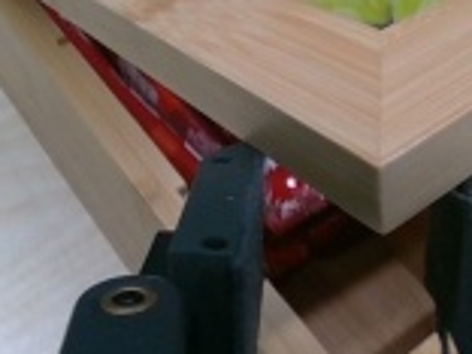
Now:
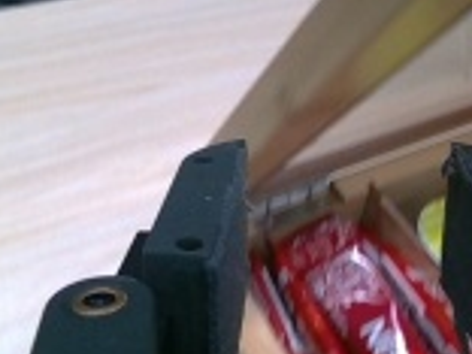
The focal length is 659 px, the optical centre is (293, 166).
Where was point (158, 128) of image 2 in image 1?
out of view
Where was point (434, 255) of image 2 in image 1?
out of view
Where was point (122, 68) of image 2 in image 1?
out of view
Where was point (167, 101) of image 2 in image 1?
out of view
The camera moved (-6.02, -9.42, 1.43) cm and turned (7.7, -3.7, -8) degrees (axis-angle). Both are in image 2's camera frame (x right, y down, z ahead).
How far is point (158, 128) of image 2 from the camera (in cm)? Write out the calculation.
Same point in image 1: out of view, so can't triangulate
Depth ≈ 38.4 cm
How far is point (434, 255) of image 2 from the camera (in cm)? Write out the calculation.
Same point in image 1: out of view, so can't triangulate
Depth ≈ 24.3 cm
